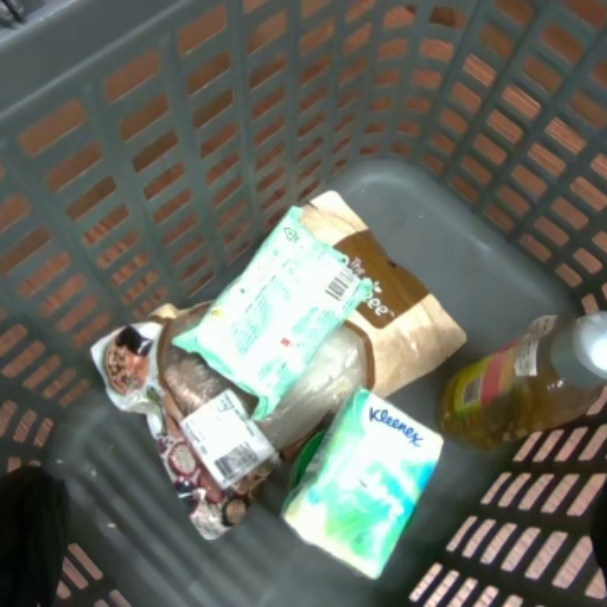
**Is the white barcode label at (226,439) positioned to the left or right of the gripper in this frame? Tell me briefly.**
The white barcode label at (226,439)? left.

**Is the oil bottle at (515,395) positioned to the left or right of the gripper in this frame? Tell me briefly.**
The oil bottle at (515,395)? right.

**Is the grey basket at (585,152) positioned to the left or right of the gripper in this frame? Tell me briefly.**
The grey basket at (585,152)? right.

**Is the green wipes pack at (297,292) positioned to the left or right of the gripper in this frame? Tell me briefly.**
The green wipes pack at (297,292)? left.

